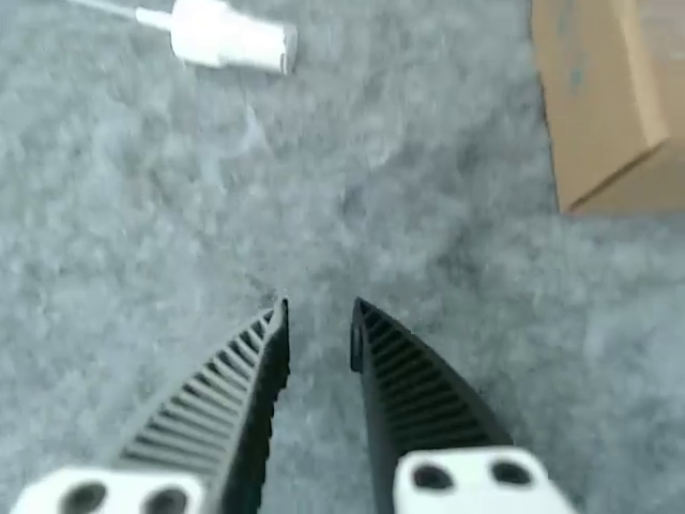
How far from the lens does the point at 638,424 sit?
0.14 meters

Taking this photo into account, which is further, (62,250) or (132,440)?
(62,250)

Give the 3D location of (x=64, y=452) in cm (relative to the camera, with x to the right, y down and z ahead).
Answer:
(-8.2, 5.6, 14.4)

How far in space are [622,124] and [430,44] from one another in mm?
76

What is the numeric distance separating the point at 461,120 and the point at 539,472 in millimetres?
118

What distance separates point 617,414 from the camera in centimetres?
13.6

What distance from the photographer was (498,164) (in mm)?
157

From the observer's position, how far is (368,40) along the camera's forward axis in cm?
17.1

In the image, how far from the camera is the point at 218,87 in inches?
6.71

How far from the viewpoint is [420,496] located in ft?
0.23

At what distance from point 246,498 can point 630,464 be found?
10.8cm

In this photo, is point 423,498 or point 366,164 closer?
point 423,498

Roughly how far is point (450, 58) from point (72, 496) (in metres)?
0.16

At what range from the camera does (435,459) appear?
0.253ft

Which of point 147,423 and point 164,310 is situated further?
point 164,310

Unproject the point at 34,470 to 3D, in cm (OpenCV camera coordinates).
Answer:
(-9.1, 6.2, 14.3)

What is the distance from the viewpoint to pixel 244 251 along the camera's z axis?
0.15 m

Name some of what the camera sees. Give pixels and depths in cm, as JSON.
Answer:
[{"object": "bare mat", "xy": [450, 237], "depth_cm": 15.2}, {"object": "box", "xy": [599, 96], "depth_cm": 12.9}]
